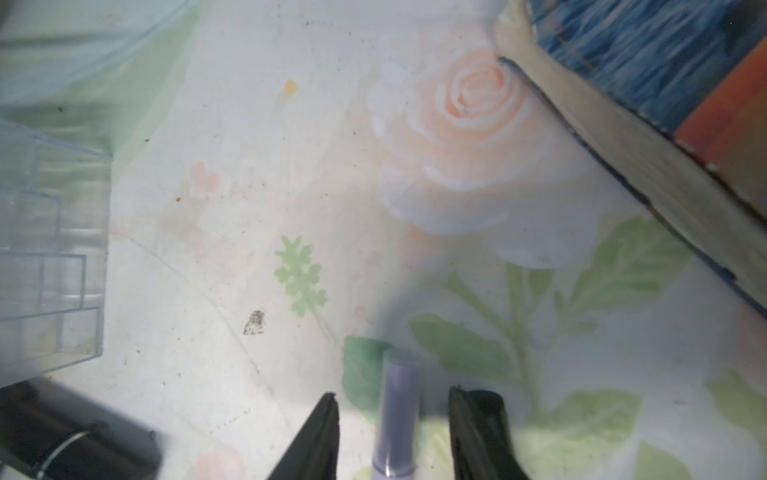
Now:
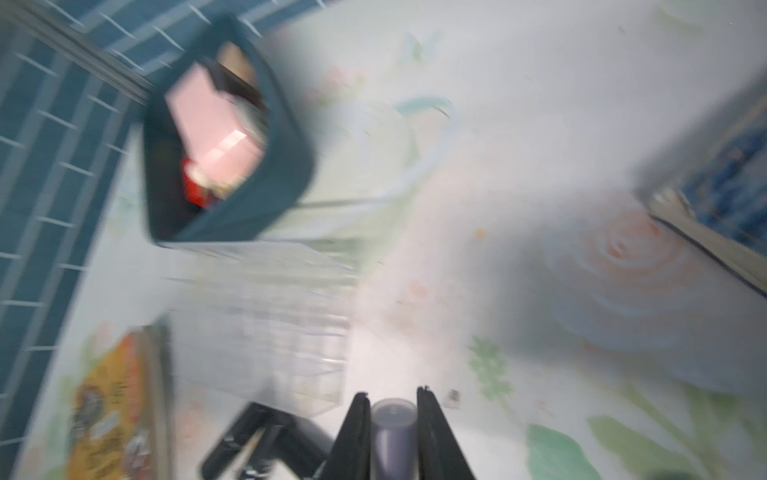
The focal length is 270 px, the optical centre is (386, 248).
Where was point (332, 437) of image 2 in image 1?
[93, 400]
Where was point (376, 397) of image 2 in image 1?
[152, 335]
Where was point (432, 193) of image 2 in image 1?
[222, 23]
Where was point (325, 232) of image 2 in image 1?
[47, 91]
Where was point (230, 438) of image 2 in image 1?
out of view
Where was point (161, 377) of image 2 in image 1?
out of view
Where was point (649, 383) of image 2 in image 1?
[475, 269]
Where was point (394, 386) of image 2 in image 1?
[177, 318]
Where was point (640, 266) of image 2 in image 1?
[480, 126]
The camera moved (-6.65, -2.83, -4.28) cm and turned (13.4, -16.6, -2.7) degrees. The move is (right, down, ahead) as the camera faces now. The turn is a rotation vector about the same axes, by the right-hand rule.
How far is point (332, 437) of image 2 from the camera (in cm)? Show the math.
Same point in image 1: (93, 400)
Lens distortion: small, but non-square pixels can throw off triangulation
Estimated depth ≈ 18.9 cm
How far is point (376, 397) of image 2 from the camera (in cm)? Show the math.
Same point in image 1: (152, 335)
Lens distortion: small, but non-square pixels can throw off triangulation
Estimated depth ≈ 18.4 cm
